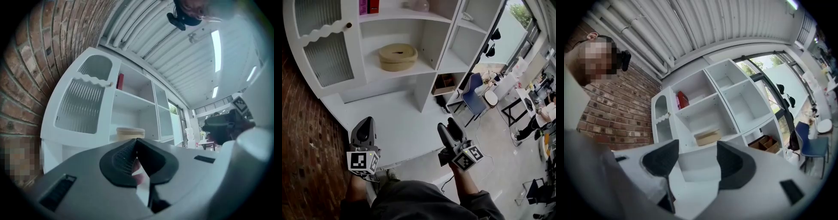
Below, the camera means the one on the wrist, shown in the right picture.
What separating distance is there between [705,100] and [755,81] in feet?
4.271

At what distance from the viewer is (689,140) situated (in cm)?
56.3

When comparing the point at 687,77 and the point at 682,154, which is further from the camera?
the point at 682,154

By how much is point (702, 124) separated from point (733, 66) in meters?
0.676

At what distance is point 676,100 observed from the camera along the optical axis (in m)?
0.668

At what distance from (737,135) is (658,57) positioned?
1741 mm

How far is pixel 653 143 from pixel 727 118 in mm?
816

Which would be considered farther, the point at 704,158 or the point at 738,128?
the point at 704,158

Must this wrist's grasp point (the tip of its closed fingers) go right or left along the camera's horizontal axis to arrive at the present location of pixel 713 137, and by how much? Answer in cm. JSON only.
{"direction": "right", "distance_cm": 10.7}

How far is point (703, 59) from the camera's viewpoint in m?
1.137

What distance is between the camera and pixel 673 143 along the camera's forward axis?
7.9 centimetres

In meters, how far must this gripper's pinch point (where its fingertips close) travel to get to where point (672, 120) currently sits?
0.450

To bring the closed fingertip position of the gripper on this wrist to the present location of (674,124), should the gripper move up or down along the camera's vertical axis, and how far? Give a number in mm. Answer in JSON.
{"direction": "down", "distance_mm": 60}

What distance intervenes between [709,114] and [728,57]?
1475 mm

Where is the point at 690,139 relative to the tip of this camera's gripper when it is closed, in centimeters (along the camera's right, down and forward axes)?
(-7.7, 23.9, 49.2)

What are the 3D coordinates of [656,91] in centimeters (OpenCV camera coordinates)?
(-74.6, -30.5, 100.3)

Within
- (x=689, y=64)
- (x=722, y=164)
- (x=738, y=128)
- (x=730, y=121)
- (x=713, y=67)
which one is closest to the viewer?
(x=722, y=164)

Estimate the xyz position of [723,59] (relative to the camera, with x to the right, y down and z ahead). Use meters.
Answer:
(0.557, -1.150, 1.212)

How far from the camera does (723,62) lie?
0.552m

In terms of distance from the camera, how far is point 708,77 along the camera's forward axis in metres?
0.539

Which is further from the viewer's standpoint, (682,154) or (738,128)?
(682,154)

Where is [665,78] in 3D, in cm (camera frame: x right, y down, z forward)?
(-73.3, -68.1, 127.3)

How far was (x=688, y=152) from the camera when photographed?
71.0cm

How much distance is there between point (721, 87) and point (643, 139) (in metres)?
1.047

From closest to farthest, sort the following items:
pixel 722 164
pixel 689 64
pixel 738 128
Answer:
1. pixel 722 164
2. pixel 738 128
3. pixel 689 64

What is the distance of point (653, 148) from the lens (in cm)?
5.0

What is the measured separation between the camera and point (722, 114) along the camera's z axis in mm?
653
